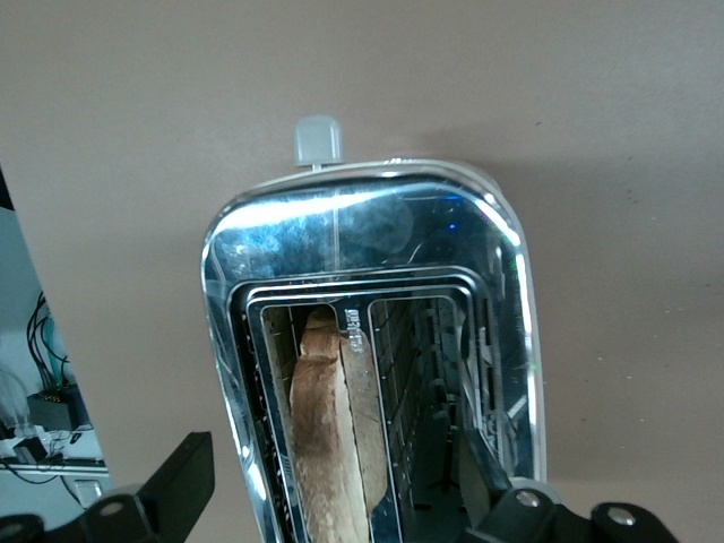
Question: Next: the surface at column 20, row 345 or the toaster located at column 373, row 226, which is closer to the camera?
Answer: Between the surface at column 20, row 345 and the toaster located at column 373, row 226, the lens is nearest to the toaster located at column 373, row 226.

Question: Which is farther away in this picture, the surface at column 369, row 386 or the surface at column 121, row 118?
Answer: Comparing how far the surface at column 369, row 386 and the surface at column 121, row 118 are from the camera, the farther is the surface at column 121, row 118.

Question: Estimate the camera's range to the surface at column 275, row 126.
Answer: The distance from the camera to the surface at column 275, row 126 is 0.364 m.

